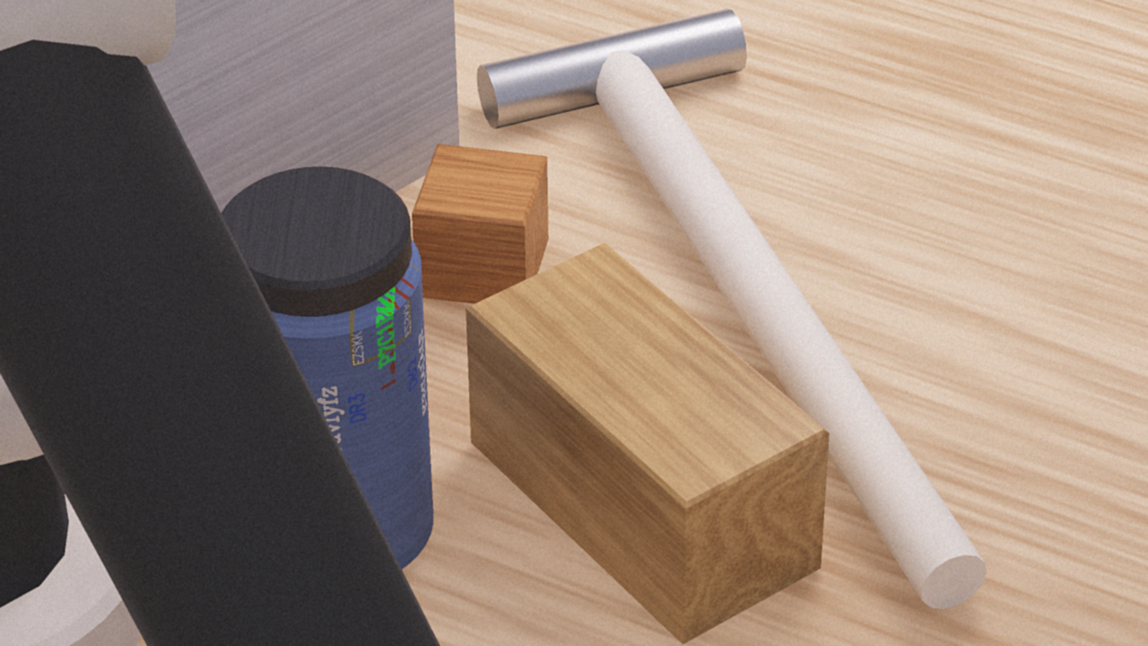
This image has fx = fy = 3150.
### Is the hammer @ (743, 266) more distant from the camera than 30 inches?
yes

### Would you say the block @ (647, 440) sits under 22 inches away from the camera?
no

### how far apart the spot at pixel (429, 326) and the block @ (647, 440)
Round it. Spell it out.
seven inches

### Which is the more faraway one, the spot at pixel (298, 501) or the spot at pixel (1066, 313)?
the spot at pixel (1066, 313)

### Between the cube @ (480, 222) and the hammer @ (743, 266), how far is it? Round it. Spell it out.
four inches

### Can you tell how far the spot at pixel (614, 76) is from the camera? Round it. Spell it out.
fifty-one inches

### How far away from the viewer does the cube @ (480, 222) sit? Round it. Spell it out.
forty-seven inches

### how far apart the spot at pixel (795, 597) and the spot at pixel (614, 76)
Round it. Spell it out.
eleven inches

